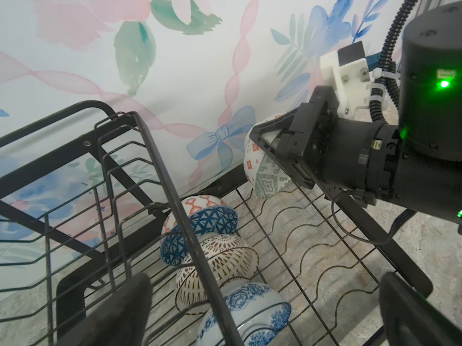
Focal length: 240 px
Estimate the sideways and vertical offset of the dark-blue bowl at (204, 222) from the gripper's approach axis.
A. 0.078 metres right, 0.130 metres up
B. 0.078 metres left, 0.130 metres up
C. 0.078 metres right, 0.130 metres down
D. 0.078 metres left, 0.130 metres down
D
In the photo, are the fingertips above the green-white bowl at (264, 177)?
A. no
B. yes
A
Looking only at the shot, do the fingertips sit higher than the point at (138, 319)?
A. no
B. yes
B
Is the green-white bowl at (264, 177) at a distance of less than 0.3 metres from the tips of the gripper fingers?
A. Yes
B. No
A
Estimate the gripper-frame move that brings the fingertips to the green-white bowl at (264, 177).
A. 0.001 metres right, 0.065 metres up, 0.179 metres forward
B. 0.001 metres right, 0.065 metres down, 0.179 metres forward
B
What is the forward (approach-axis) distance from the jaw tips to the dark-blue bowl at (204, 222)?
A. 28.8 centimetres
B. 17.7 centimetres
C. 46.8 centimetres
B
